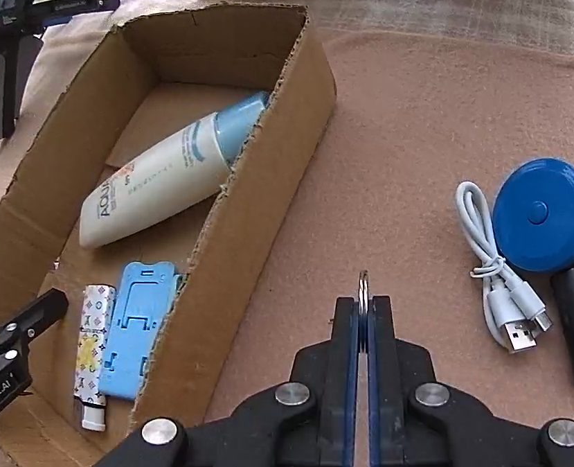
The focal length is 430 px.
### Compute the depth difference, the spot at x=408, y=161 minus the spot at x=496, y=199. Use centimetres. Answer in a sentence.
It's 3.7 centimeters deeper.

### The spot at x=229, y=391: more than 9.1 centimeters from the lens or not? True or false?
true

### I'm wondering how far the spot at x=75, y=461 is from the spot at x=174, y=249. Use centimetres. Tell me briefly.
Roughly 13.2 centimeters.

